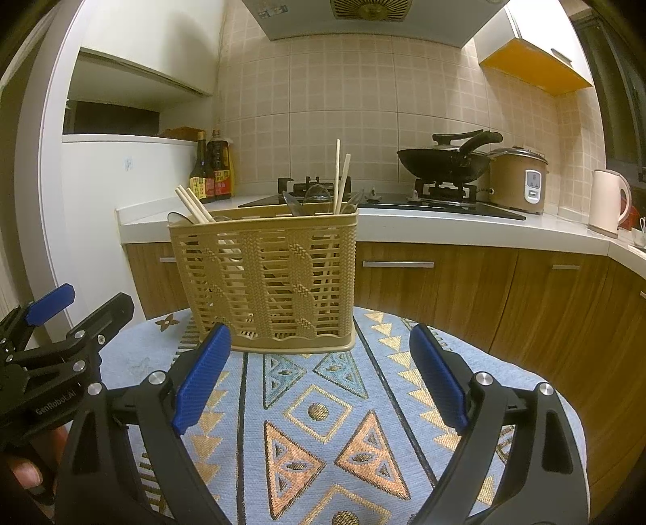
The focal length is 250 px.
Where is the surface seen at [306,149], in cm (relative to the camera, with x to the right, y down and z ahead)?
(-6.5, -47.0, 95.0)

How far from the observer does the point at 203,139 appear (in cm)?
75.9

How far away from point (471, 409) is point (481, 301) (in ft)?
1.78

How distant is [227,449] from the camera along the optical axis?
14.3cm

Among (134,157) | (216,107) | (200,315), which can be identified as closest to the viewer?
(200,315)

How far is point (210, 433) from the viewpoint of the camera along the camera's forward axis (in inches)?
6.10

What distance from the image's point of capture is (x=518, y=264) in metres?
0.45

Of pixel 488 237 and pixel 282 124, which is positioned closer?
pixel 488 237

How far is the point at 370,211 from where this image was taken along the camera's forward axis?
0.47 meters

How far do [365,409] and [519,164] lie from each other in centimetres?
94.5

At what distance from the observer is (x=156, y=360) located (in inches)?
9.04

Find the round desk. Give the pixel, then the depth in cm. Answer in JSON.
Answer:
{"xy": [363, 424], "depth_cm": 16.8}

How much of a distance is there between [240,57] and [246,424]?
51.37 inches

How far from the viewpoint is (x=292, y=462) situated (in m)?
0.14

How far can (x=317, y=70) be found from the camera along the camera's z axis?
822 mm

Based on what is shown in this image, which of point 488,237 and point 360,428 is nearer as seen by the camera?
point 360,428

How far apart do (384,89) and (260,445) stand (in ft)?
3.73

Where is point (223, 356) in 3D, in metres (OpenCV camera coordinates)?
(-0.044, 0.041, 0.099)
